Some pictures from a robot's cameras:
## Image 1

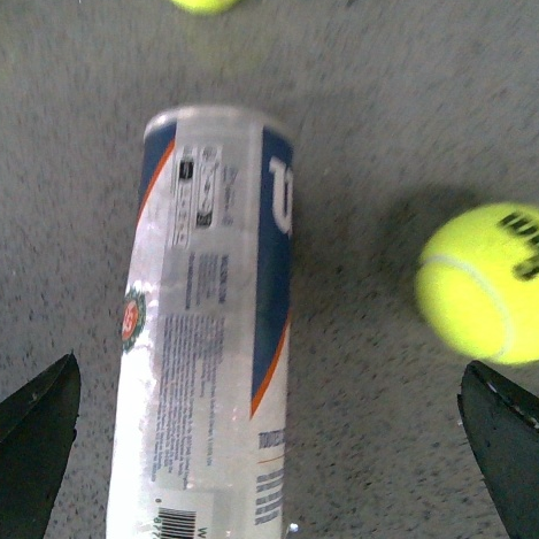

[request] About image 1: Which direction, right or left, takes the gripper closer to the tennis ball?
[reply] Right
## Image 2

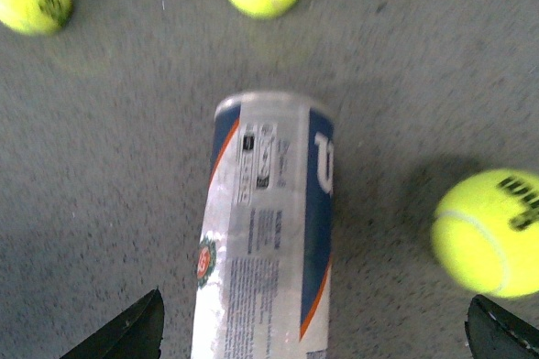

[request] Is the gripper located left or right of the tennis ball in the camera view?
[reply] Left
